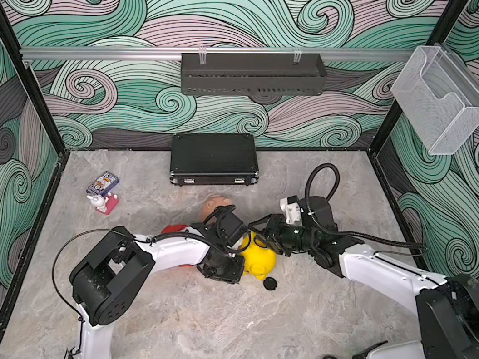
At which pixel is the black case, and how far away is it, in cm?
(203, 159), 116.4 cm
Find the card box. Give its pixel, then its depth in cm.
(106, 180), 112.2 cm
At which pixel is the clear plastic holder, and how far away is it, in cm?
(436, 99), 81.7 cm
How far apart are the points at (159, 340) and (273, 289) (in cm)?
32.2
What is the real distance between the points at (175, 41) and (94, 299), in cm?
75.2
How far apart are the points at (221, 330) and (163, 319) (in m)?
0.152
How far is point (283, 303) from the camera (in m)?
0.872
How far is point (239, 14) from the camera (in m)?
0.904
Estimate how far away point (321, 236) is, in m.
0.693
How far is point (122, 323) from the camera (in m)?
0.839
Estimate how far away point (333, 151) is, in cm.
125.2
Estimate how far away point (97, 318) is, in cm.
48.3
